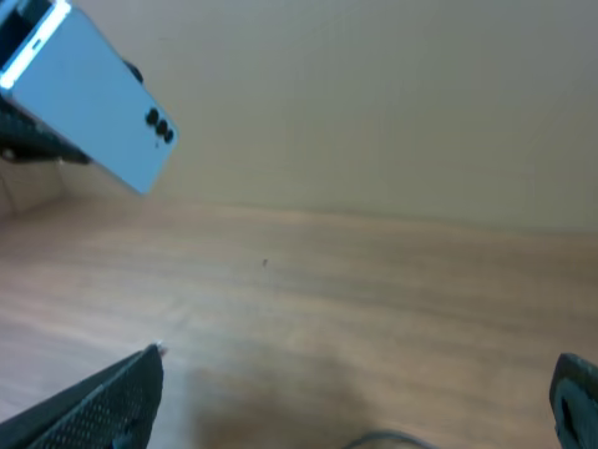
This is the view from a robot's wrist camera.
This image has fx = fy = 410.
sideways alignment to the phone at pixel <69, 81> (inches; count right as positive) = -7.2
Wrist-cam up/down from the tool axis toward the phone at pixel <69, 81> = up
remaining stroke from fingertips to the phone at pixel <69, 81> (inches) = 7.6
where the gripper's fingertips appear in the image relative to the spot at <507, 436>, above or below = above
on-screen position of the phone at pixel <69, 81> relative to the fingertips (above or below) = above
